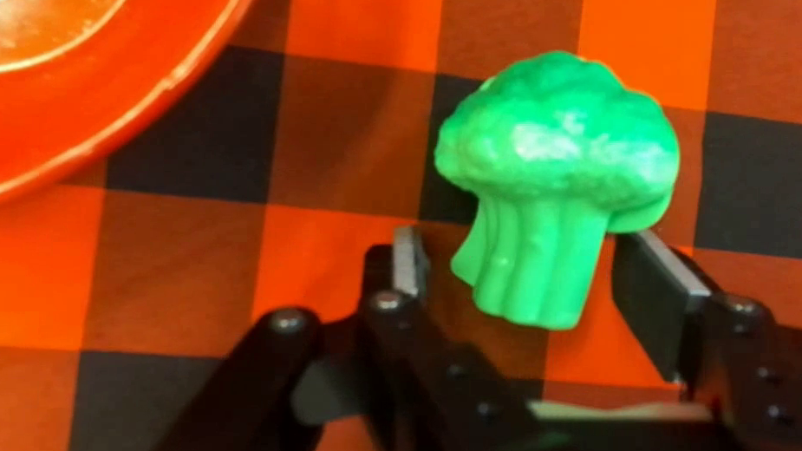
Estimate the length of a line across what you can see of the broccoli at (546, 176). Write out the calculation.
Real size ≈ 5.8 cm
Endpoints: (464, 280), (620, 83)
Size in the image = sqrt((620 - 464)^2 + (280 - 83)^2) = 251 px
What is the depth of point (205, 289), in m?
0.169
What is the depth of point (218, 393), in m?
0.098
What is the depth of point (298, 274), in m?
0.173
